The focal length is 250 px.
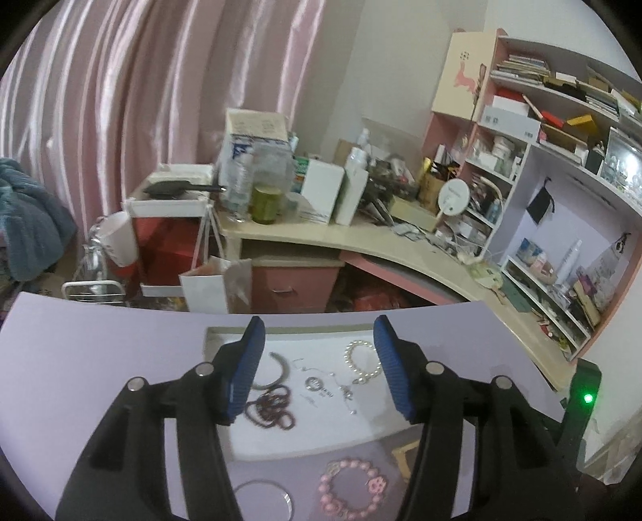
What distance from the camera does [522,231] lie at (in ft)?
2.716

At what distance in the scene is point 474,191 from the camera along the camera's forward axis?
0.900 metres

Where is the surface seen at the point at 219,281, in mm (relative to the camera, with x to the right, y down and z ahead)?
(-241, 46, 553)

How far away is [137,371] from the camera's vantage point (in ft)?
0.772

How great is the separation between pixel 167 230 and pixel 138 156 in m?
0.373

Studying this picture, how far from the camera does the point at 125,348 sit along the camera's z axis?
25.2 centimetres

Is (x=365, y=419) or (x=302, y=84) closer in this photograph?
(x=365, y=419)

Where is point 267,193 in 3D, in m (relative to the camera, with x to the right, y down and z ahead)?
(-0.139, -0.182, 0.626)

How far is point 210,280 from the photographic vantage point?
54.8 centimetres

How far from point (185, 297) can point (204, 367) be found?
1.912 feet

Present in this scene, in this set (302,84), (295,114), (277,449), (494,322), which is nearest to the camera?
(277,449)

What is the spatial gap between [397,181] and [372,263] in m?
0.467

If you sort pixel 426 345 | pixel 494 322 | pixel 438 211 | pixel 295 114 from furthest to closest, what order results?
pixel 438 211 > pixel 295 114 > pixel 494 322 > pixel 426 345

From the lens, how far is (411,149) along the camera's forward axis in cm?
104.0

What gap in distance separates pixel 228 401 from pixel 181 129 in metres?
0.883

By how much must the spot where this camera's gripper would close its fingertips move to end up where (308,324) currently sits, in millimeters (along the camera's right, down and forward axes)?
(-19, 67, 262)

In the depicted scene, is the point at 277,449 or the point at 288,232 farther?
the point at 288,232

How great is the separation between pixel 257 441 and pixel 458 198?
104.3cm

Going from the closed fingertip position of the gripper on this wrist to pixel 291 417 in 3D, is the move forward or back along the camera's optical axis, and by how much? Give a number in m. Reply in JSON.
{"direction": "forward", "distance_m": 0.127}

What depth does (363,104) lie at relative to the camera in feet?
2.939

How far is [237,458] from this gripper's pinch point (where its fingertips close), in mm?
211

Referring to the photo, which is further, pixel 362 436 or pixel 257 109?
pixel 257 109

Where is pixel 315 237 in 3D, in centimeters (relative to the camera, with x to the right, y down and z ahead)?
(-1.4, -7.1, 70.2)

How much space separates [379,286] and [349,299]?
0.152 m

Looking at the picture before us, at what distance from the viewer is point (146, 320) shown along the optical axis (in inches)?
11.99

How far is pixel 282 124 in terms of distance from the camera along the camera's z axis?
0.696 meters

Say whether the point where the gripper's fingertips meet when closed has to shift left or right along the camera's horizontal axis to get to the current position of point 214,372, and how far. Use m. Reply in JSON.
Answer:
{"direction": "left", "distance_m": 0.036}
